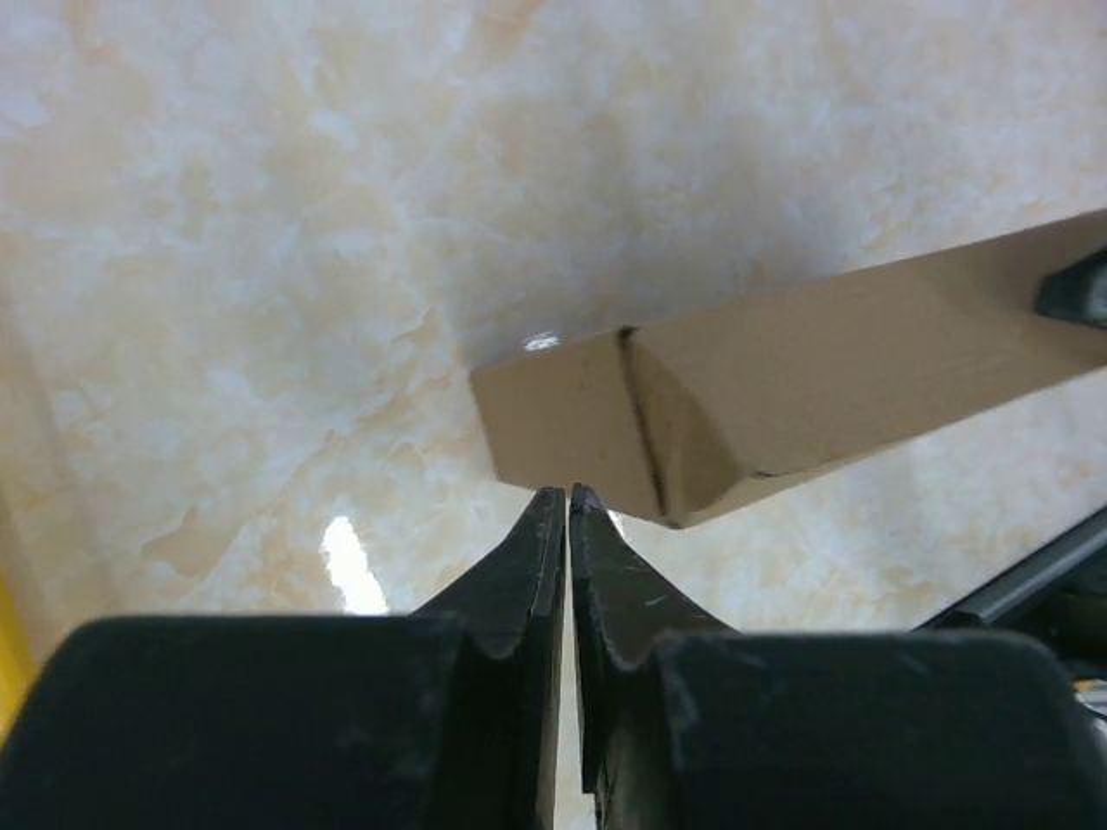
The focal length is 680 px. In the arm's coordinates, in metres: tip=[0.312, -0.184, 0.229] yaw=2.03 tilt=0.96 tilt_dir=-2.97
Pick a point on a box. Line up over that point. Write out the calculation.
Box: at (694, 415)
Going straight down, the gripper lands at: (417, 466)
Offset right in the picture ≈ 0.046 m
Offset up in the picture ≈ 0.019 m
Picture right, in the arm's axes = (cos(yaw), sin(yaw)) = (cos(2.03), sin(2.03)) = (-0.443, 0.896)
Picture up, in the arm's axes = (-sin(yaw), cos(yaw)) = (-0.896, -0.443)
Move = offset right × picture right + offset up × picture up = 0.046 × (-0.443, 0.896) + 0.019 × (-0.896, -0.443) = (-0.037, 0.033) m
New position = tip + move = (0.312, -0.184) + (-0.037, 0.033) = (0.275, -0.151) m
Length of the move = √((-0.037)² + 0.033²) = 0.050 m
Lined up before moving (within 0.02 m)? 0.050 ≥ 0.02, so no
